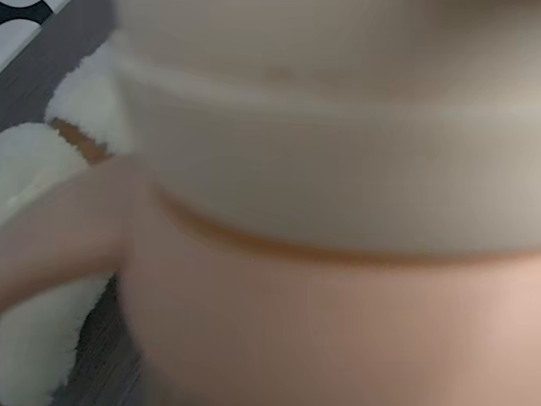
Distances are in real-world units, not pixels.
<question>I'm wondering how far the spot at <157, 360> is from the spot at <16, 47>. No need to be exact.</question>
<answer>About 63 centimeters</answer>
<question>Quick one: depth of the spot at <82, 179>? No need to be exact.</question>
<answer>About 7 centimeters</answer>
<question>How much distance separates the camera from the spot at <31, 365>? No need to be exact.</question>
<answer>About 36 centimeters</answer>
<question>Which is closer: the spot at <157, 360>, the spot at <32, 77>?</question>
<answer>The spot at <157, 360></answer>
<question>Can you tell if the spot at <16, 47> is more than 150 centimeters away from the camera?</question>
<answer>No</answer>
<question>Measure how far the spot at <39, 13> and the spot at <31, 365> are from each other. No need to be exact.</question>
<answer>About 40 centimeters</answer>
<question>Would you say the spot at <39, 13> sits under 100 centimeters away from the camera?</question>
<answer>Yes</answer>
